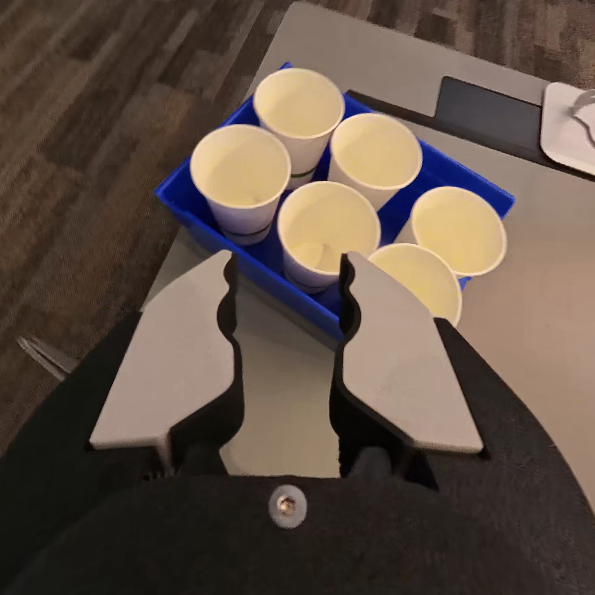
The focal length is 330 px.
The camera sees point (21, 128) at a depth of 1.179 metres.
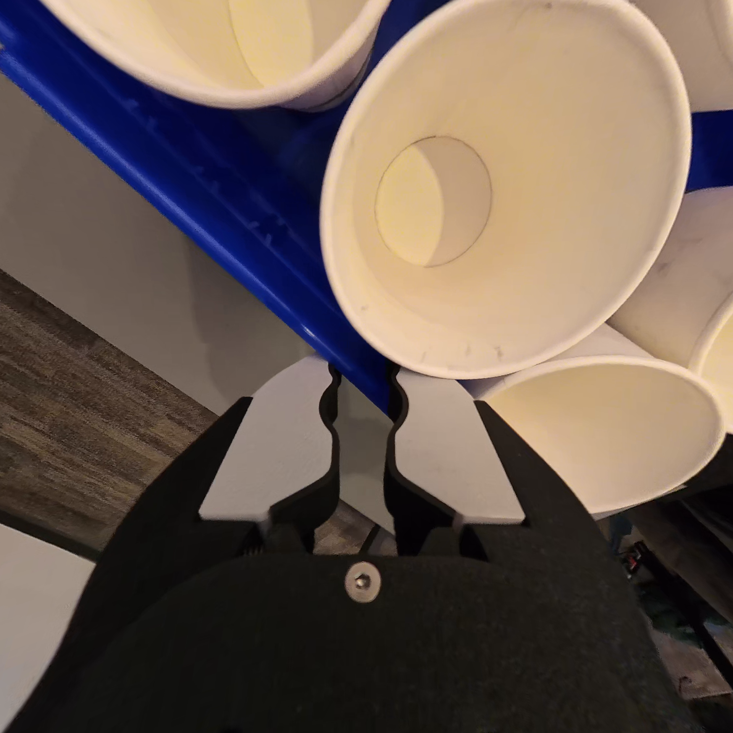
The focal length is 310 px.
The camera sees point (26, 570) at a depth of 1.568 metres.
